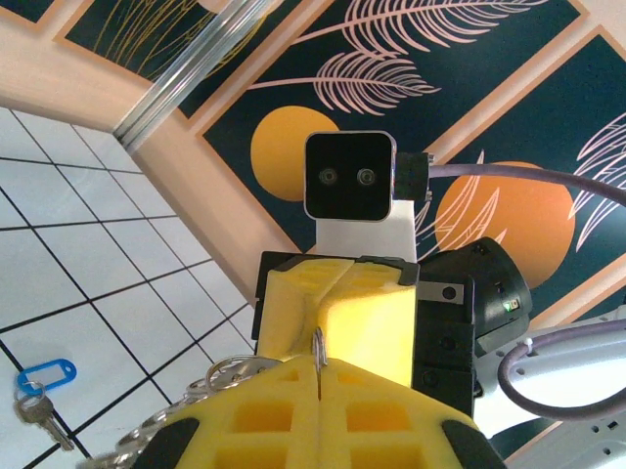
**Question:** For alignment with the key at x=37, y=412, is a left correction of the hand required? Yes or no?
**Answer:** Yes.

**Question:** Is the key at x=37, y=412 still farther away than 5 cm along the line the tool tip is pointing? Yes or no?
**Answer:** Yes.

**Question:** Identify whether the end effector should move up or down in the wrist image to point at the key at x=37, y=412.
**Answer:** Move the hand down.

